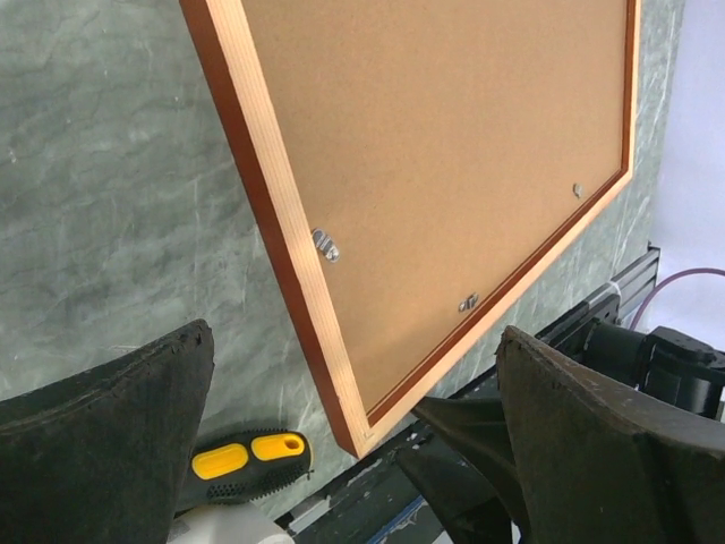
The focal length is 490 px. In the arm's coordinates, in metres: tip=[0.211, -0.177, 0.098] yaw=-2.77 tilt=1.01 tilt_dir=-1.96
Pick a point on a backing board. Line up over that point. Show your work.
Backing board: pixel (427, 116)
Going straight down, the gripper lands at: (207, 282)
Gap right in the picture ≈ 0.130 m
Gap up in the picture ≈ 0.076 m
Picture right, in the arm's axes = (cos(yaw), sin(yaw)) = (cos(-2.77), sin(-2.77)) = (-0.932, -0.363)
Picture up, in the arm's axes = (-sin(yaw), cos(yaw)) = (0.363, -0.932)
Move = gap right * picture right + gap up * picture up = 0.130 * (-0.932, -0.363) + 0.076 * (0.363, -0.932) = (-0.094, -0.118) m
Goal = tip + move = (0.211, -0.177) + (-0.094, -0.118) = (0.117, -0.295) m
Length of the move = sqrt((-0.094)^2 + (-0.118)^2) = 0.151 m
Lined up before the move (within 0.02 m)? 0.151 >= 0.02, so no
